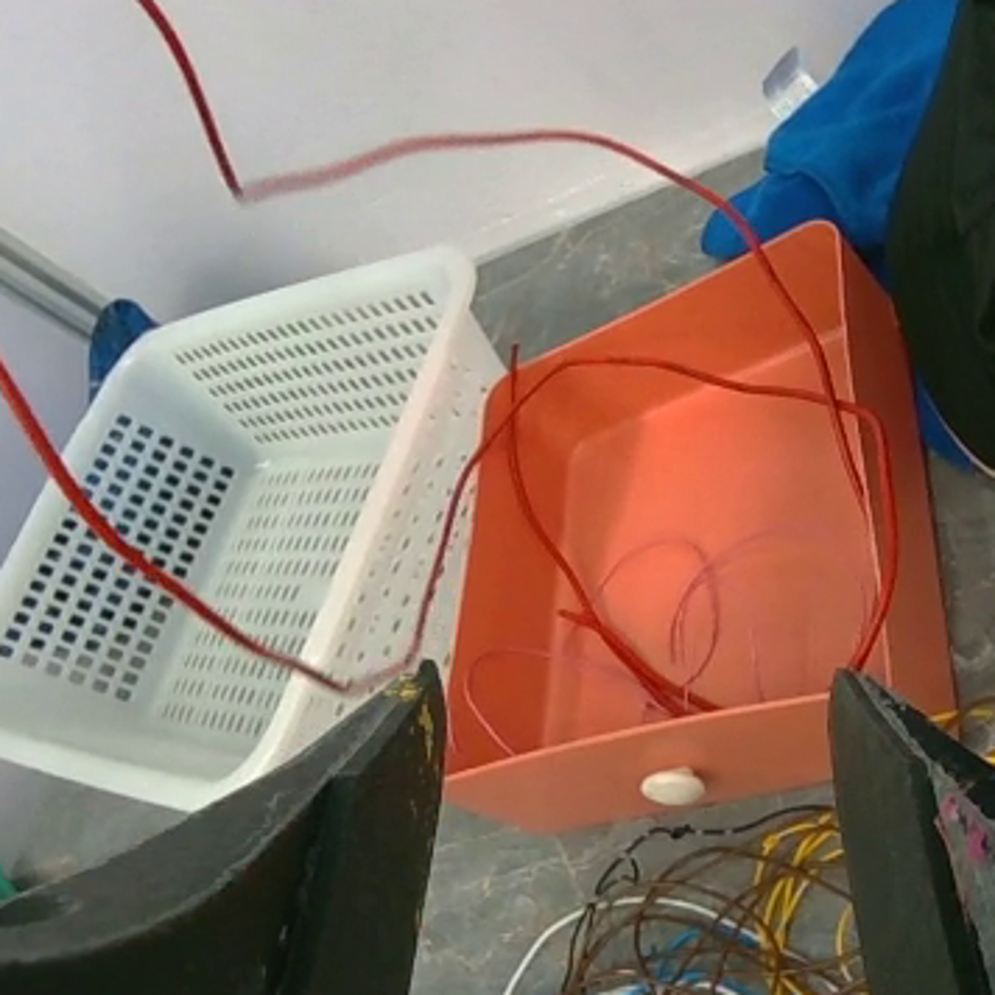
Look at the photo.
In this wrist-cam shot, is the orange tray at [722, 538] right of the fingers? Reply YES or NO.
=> YES
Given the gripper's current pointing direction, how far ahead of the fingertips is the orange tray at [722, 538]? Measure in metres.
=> about 0.217m
